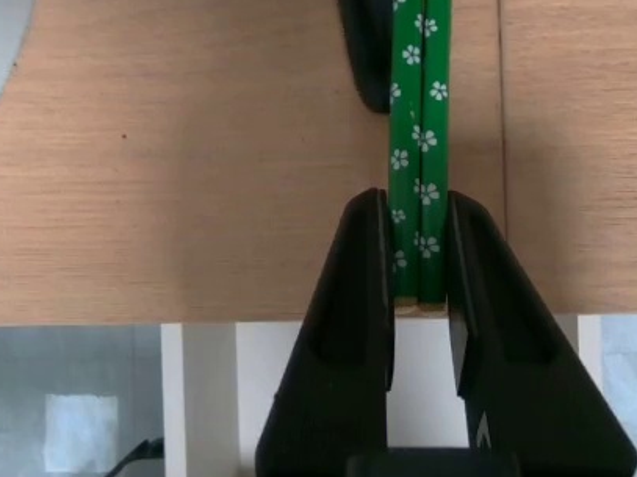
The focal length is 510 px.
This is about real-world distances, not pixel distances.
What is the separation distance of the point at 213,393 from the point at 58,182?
1.215ft

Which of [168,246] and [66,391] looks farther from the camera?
[66,391]

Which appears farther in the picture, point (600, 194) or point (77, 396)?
point (77, 396)

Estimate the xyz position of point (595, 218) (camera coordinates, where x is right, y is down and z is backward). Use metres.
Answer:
(0.080, -0.006, -0.140)

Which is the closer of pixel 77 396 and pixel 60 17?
pixel 60 17

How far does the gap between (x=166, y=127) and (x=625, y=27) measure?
5.44 inches

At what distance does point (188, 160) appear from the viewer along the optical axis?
0.511ft

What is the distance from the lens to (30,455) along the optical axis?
1055 millimetres

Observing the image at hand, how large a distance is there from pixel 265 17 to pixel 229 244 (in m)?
0.068

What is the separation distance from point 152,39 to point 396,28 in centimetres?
7.8

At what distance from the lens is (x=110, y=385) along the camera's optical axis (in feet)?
3.270

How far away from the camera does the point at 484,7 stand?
0.471 ft

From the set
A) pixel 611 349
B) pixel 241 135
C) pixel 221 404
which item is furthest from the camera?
pixel 611 349

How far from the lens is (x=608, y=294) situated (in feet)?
0.463

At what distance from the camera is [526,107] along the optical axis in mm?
142

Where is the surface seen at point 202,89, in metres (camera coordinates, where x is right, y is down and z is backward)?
(-0.034, -0.044, -0.155)

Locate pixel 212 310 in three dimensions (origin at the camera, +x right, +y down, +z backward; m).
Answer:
(-0.031, 0.021, -0.157)

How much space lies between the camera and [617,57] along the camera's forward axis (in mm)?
139

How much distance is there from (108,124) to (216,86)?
0.112 feet

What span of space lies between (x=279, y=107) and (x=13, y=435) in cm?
113.7

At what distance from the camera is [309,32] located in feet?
0.494

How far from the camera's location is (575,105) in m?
0.140

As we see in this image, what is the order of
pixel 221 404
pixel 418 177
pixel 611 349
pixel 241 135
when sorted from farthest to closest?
1. pixel 611 349
2. pixel 221 404
3. pixel 241 135
4. pixel 418 177
